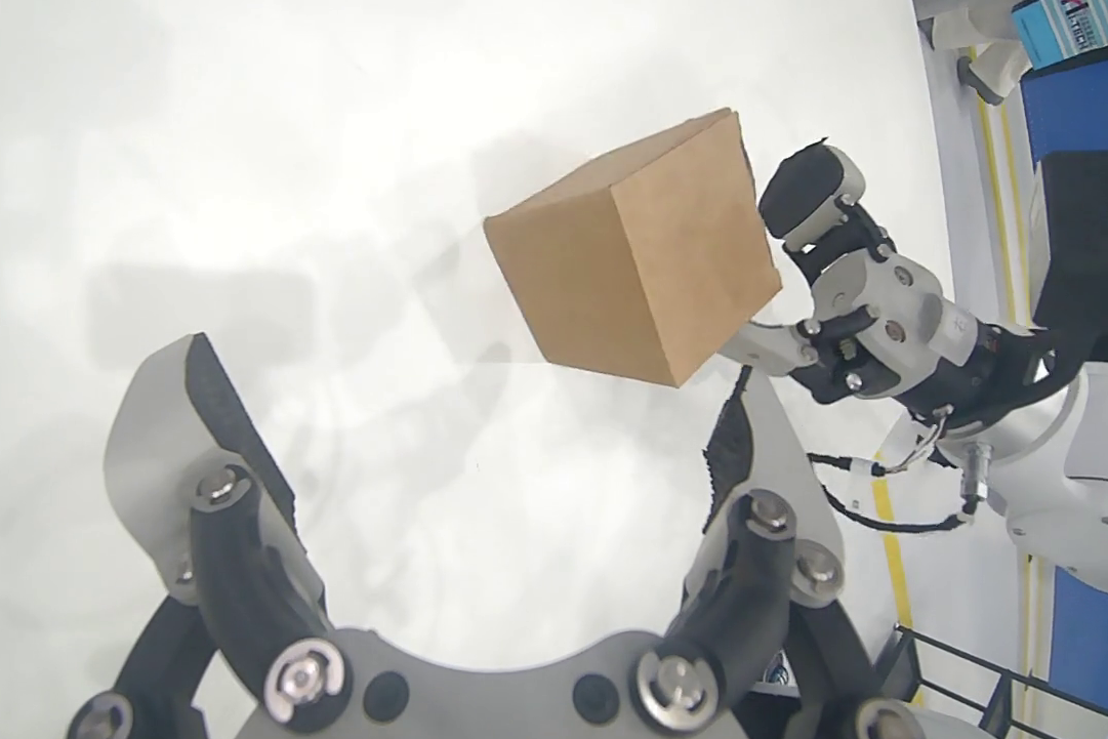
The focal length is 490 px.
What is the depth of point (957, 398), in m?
0.22
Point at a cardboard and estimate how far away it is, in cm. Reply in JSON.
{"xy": [637, 261], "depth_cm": 16.4}
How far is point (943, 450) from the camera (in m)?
0.24
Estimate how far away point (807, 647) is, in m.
0.07
